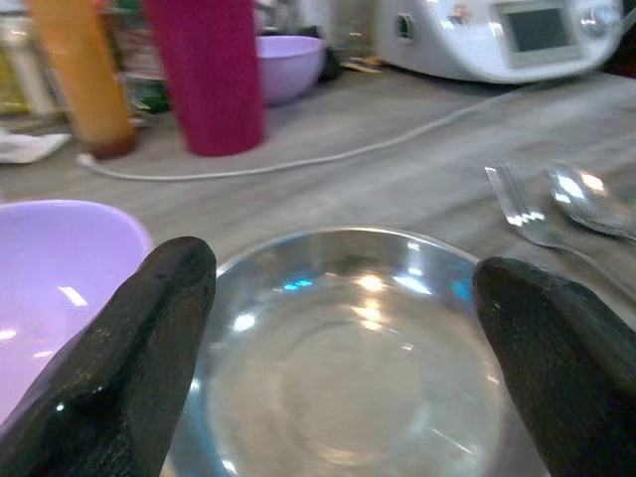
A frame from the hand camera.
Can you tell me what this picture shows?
A robot gripper's two dark fingers are over a shiny metal dish on a grey counter, with purple bowls, cutlery and other kitchen items around it.

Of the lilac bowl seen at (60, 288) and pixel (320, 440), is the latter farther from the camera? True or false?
false

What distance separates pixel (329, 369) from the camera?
about 7.4in

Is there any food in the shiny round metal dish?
No, the metal dish looks empty.

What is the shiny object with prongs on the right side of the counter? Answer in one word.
Fork

